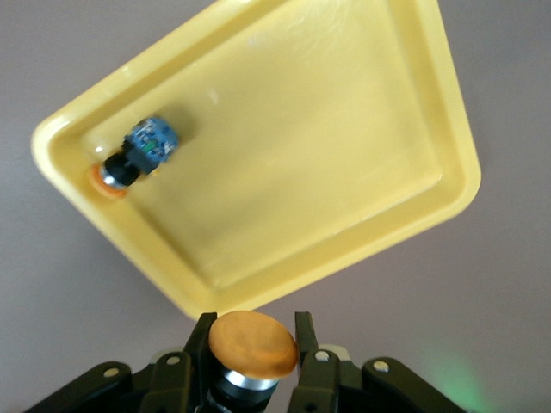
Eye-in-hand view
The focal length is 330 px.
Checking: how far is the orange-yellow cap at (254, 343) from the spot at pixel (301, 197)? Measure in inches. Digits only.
8.7
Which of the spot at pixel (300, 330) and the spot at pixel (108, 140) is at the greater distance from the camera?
spot at pixel (108, 140)
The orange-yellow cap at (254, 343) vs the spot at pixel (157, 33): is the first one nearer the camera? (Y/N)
Y
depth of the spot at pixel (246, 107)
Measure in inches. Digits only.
11.4
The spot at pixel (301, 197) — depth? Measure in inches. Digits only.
13.2
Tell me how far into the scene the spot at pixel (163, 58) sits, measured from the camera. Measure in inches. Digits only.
9.6
